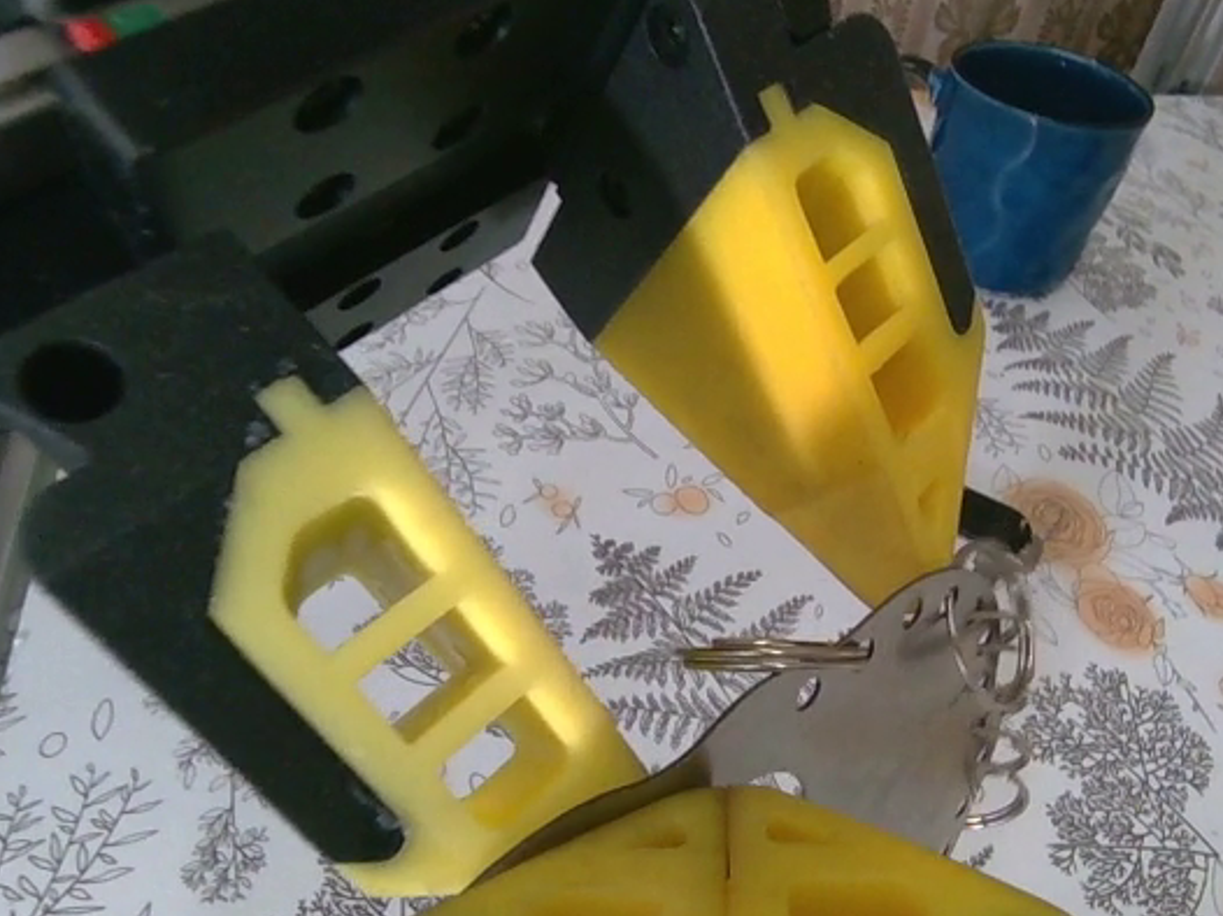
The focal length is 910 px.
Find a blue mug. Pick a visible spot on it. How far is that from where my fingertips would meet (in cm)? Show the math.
Where the fingertips would meet: at (725, 833), depth ≈ 9.3 cm
Blue mug: at (1040, 126), depth ≈ 35.7 cm
Ahead = object depth - fingertip depth = 35.7 - 9.3 = 26.4 cm
Right of the fingertips ≈ 12.8 cm
Down from the fingertips ≈ -17.8 cm
Distance = sqrt(ahead^2 + right^2 + down^2) = sqrt(26.4^2 + 12.8^2 + (-17.8)^2) = 34.3 cm
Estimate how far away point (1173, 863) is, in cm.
23.9
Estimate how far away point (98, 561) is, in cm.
6.3
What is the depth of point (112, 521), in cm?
6.4
